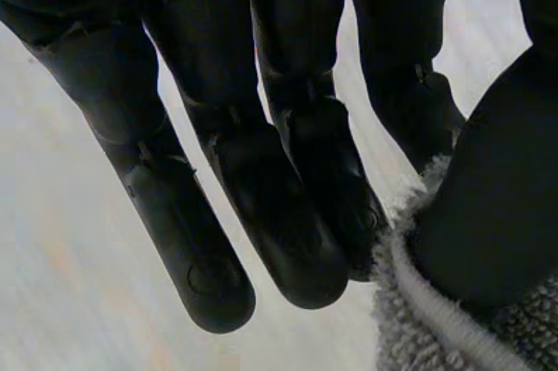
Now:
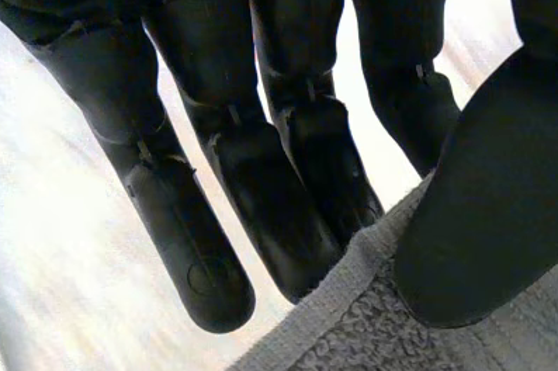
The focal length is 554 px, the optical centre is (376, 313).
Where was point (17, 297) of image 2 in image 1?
out of view
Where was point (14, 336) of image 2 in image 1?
out of view
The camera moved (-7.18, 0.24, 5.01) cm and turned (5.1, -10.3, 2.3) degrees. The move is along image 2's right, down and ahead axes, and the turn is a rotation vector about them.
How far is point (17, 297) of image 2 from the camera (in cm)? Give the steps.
In image 1: out of view, so can't triangulate
Estimated depth ≈ 58.5 cm
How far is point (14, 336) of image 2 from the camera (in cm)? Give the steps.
In image 1: out of view, so can't triangulate
Estimated depth ≈ 57.3 cm
